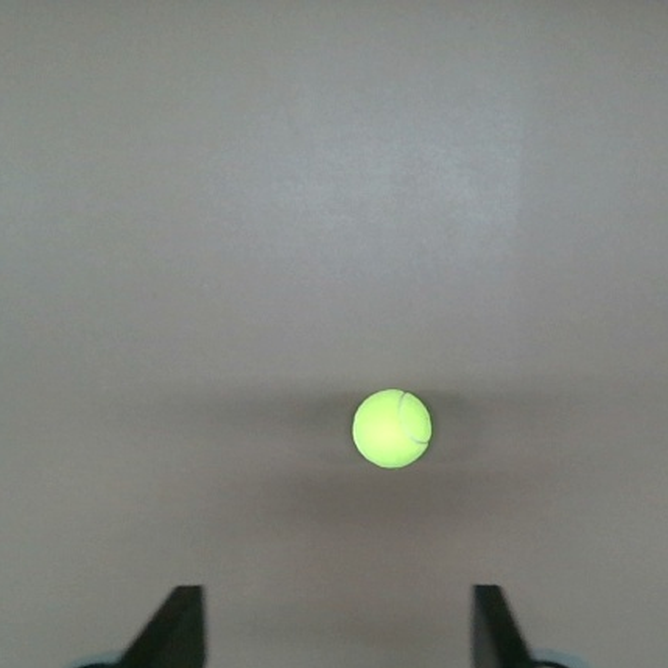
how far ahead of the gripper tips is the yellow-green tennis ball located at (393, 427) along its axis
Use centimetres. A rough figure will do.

31 centimetres

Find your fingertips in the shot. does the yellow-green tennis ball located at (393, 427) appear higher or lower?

Higher

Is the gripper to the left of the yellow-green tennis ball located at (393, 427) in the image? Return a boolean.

True

